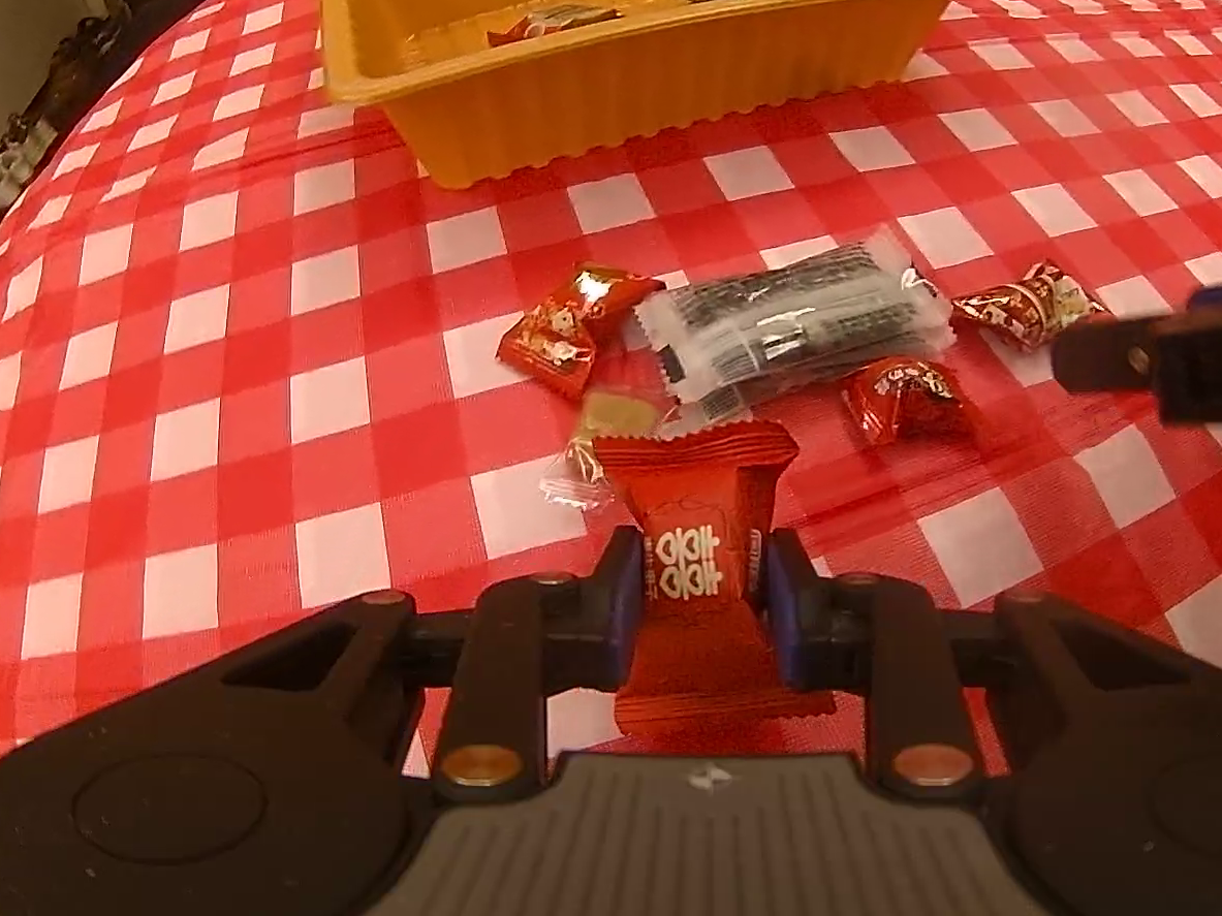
Which way along the image's horizontal axis does the red wrapper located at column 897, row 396 need to go to meet the red snack packet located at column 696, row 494? Reply with left or right. Answer: left
In this gripper camera view, is the red wrapper too wide to fit between fingers that open to 0.04 m? (yes/no) Answer: no
